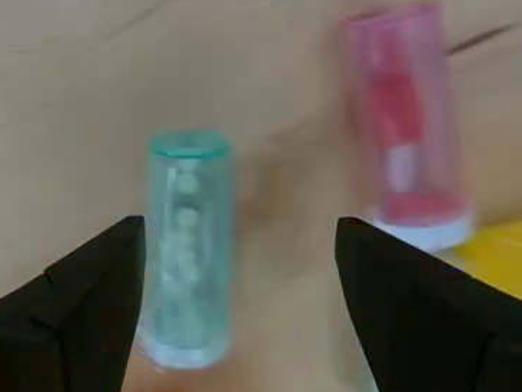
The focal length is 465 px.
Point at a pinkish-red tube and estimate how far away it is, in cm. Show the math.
Location: (402, 122)
Opposite edges: (359, 136), (456, 121)
Apparent size = sqrt((456 - 359)**2 + (136 - 121)**2) = 98 px
True size ~ 3.1 cm
Distance from the camera = focal length * true size / apparent size = 465 * 3.1 / 98 = 14.7 cm
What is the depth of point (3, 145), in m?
0.138
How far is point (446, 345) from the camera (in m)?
0.066
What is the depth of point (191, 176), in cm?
14.3
